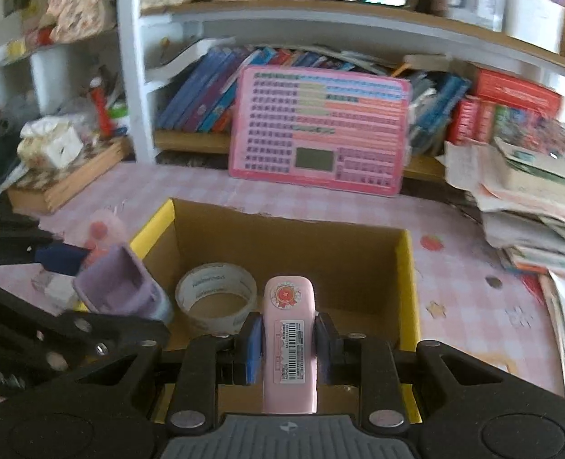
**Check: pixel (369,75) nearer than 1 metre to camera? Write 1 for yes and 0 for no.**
1

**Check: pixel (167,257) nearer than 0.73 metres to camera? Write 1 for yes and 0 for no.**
1

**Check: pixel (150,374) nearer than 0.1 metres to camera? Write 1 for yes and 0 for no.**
1

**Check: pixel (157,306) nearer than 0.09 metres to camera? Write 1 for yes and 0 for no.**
0

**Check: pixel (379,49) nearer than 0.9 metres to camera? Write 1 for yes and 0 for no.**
1

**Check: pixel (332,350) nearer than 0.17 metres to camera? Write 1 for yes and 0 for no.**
1

